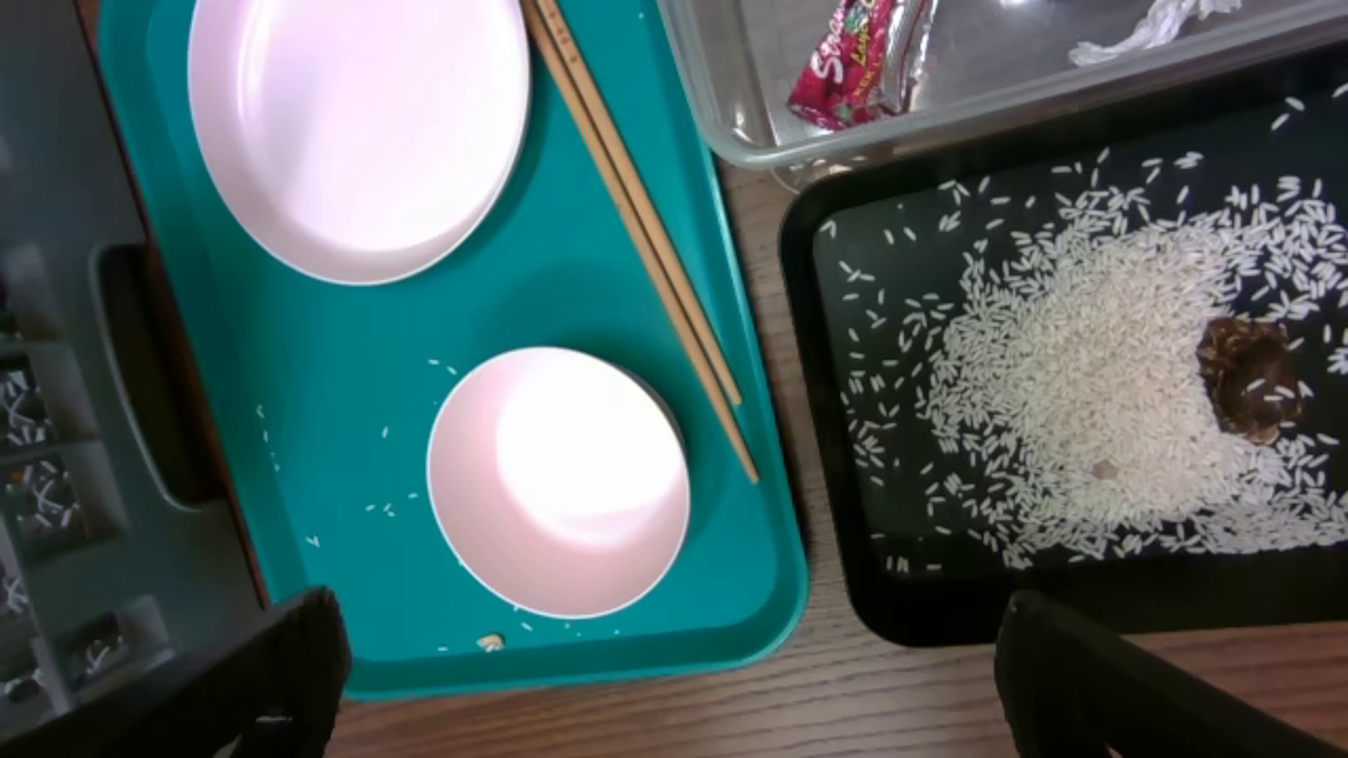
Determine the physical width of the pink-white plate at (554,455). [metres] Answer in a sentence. The estimated width of the pink-white plate at (554,455) is 0.125 m.
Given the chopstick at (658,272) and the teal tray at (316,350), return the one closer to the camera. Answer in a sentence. Comparing how far the chopstick at (658,272) and the teal tray at (316,350) are from the camera, the nearer is the chopstick.
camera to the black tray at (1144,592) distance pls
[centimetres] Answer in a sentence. The distance between the lens and the black tray at (1144,592) is 27.1 cm.
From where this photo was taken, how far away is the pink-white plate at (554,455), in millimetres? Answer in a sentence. The range from the camera to the pink-white plate at (554,455) is 334 mm.
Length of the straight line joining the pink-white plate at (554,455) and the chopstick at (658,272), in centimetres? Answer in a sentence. Taking depth into account, the pink-white plate at (554,455) and the chopstick at (658,272) are 10.3 cm apart.
